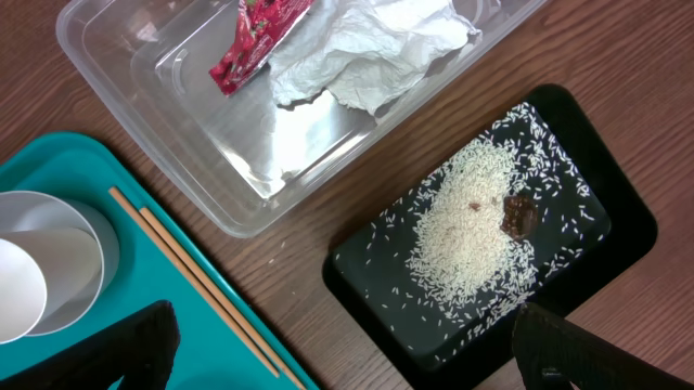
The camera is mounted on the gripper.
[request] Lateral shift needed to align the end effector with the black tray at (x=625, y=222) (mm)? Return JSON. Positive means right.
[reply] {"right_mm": 279}
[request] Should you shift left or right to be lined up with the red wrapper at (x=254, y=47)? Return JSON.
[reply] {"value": "left"}
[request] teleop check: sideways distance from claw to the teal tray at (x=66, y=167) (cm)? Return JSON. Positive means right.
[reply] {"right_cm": -26}
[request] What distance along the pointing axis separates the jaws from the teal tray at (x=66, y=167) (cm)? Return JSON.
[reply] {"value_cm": 23}
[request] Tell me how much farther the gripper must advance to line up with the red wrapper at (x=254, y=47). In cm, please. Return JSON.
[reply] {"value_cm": 24}
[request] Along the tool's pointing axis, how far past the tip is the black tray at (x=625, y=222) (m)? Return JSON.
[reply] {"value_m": 0.23}
